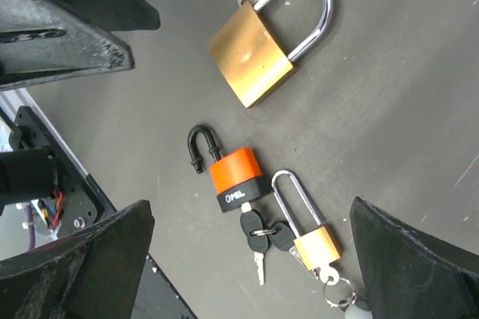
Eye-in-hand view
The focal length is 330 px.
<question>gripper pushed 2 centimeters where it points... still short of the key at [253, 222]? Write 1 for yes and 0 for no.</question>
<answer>1</answer>
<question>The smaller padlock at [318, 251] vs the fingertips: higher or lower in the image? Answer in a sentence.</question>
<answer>The smaller padlock at [318, 251] is lower in the image.</answer>
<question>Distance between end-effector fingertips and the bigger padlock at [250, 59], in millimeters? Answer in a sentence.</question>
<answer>Right now, the bigger padlock at [250, 59] is 142 millimeters from the gripper tips.</answer>
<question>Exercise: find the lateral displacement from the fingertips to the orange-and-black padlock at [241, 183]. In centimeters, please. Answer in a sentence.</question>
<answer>The left-right offset of the orange-and-black padlock at [241, 183] with respect to the end effector is 1.2 centimeters left.</answer>
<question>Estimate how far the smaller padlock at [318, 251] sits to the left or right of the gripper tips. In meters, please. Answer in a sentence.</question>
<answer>The TCP must translate sideways to align with the smaller padlock at [318, 251], by 0.047 meters right.</answer>
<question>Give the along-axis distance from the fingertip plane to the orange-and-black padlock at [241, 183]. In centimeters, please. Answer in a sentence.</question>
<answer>The forward offset of the orange-and-black padlock at [241, 183] from the gripper's fingertips along the gripper's pointing direction is 7.5 centimeters.</answer>
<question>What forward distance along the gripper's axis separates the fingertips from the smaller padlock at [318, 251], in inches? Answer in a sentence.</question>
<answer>Depth-wise, along the approach, the smaller padlock at [318, 251] lies in front of the fingers by 1.1 inches.</answer>
